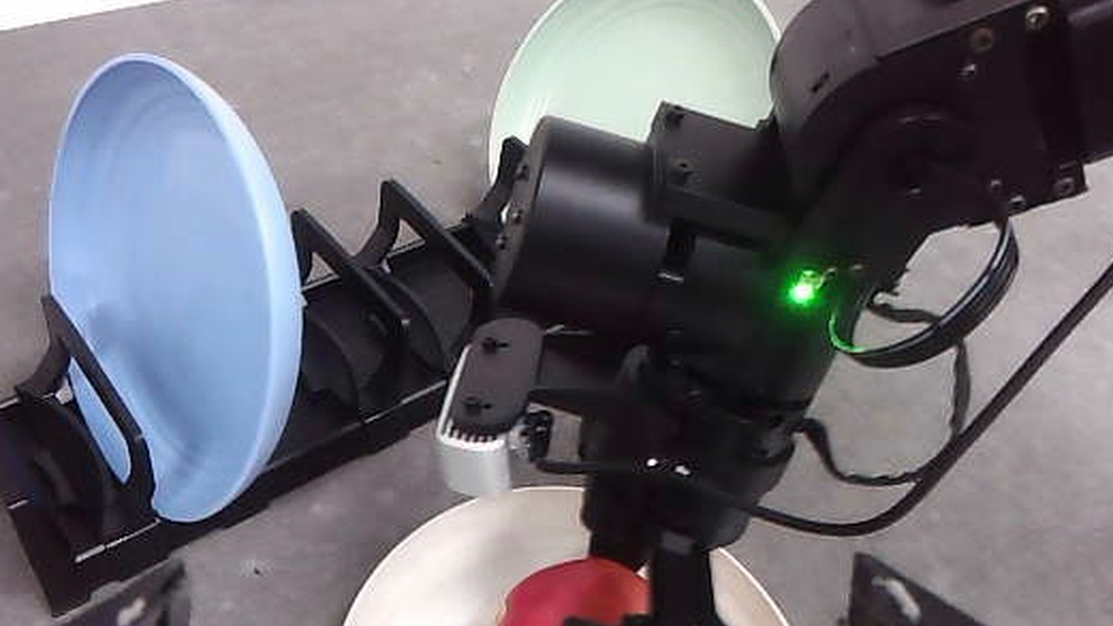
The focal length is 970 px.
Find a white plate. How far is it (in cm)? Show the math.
Location: (650, 33)
Edges: (502, 81), (774, 24)
Size in pixels = √((774 − 502)² + (81 − 24)²) = 278 px
Physical size ≈ 17.3 cm
Depth = focal length × physical size / size in pixels = 970 × 17.3 / 278 = 60.4 cm
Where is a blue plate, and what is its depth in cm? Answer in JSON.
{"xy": [176, 278], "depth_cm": 46.0}
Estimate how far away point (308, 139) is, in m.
0.689
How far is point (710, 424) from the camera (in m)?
0.302
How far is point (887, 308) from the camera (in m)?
0.306
